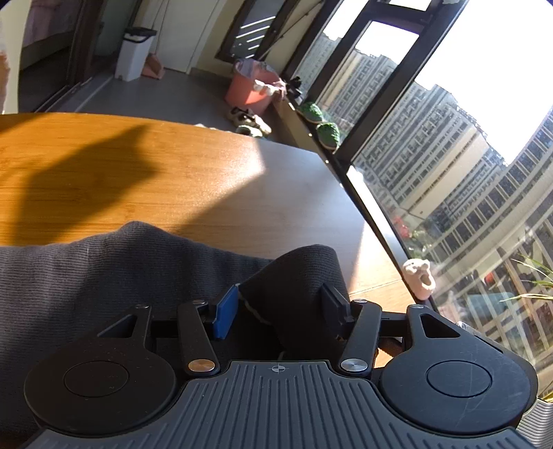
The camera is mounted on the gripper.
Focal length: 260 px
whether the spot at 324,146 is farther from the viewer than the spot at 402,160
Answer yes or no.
Yes

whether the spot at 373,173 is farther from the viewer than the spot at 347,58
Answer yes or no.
No

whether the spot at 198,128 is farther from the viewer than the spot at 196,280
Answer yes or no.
Yes

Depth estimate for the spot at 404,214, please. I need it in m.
1.148

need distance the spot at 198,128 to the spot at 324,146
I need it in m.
1.230

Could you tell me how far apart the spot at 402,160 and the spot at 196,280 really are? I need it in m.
1.245

